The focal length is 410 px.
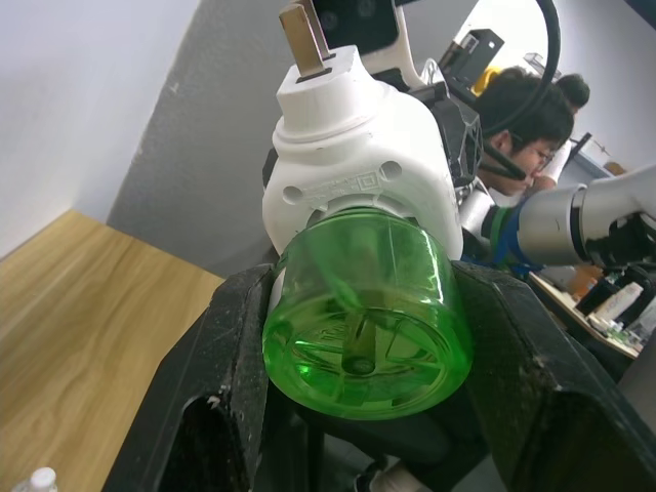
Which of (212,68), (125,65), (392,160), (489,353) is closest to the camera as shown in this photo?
(489,353)

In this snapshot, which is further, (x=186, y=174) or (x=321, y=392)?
(x=186, y=174)

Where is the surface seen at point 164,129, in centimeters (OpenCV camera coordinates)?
(-27.0, -19.0, 67.6)

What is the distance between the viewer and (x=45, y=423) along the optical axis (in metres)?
0.301

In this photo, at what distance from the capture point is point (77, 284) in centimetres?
42.8

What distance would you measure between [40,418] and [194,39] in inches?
20.42

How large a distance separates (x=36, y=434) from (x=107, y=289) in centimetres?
18.1

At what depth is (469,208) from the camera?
35.8cm

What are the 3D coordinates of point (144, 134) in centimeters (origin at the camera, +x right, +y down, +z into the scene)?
(-30.5, -18.2, 67.8)

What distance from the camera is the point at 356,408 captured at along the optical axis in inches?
3.63

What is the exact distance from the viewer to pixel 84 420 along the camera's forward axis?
318mm

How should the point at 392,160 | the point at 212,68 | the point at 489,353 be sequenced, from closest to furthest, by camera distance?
the point at 489,353
the point at 392,160
the point at 212,68

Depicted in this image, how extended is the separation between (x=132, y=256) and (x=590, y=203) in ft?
1.631

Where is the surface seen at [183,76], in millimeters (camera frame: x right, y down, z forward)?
(-219, -257, 623)

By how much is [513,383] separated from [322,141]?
2.62 inches

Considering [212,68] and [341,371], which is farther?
[212,68]

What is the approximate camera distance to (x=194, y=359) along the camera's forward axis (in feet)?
0.209

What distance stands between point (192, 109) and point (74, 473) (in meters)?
0.531

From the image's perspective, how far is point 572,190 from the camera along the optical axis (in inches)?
12.31

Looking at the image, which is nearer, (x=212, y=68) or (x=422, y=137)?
(x=422, y=137)

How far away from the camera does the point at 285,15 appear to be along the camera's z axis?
0.105 m

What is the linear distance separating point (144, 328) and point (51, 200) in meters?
0.177

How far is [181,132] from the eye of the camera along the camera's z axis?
26.74 inches
